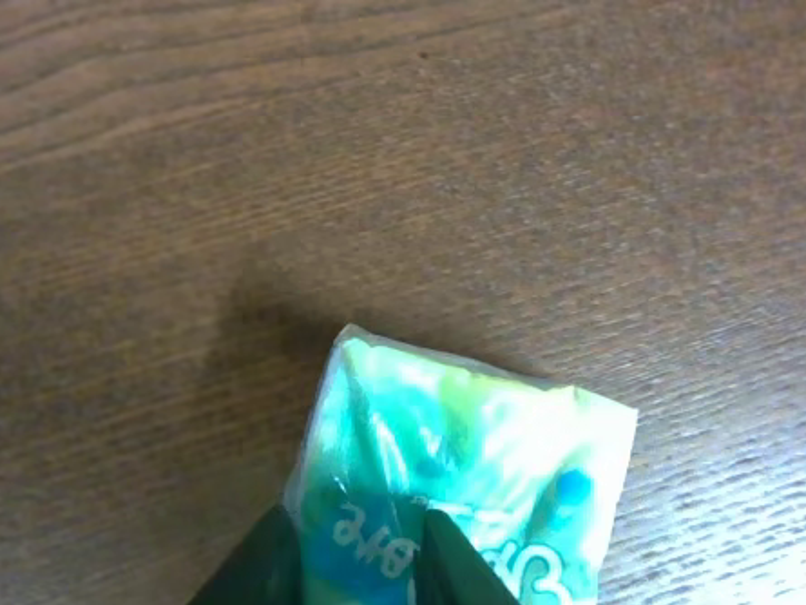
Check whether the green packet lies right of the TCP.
yep
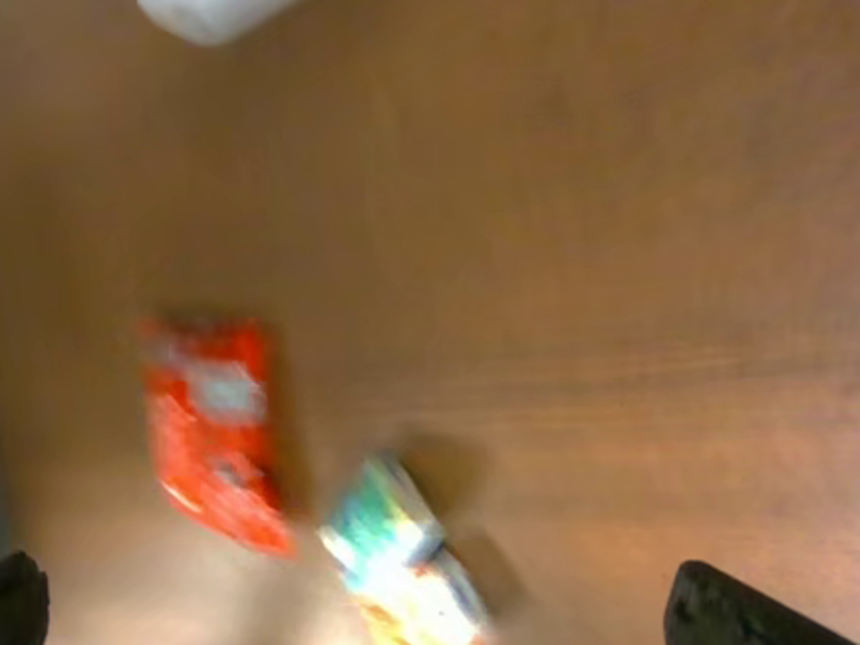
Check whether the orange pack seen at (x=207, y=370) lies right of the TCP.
nope
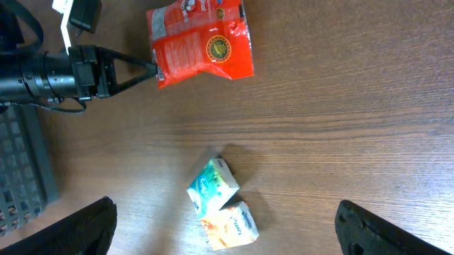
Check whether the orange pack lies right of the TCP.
nope
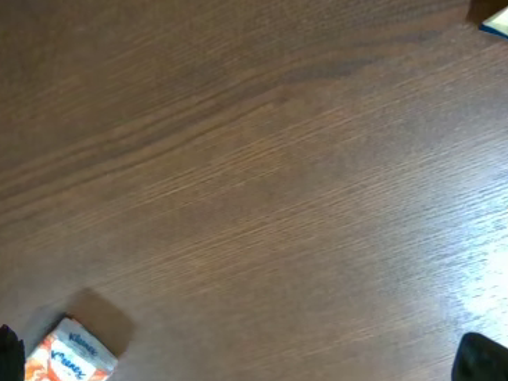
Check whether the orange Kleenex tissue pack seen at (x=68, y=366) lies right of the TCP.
nope
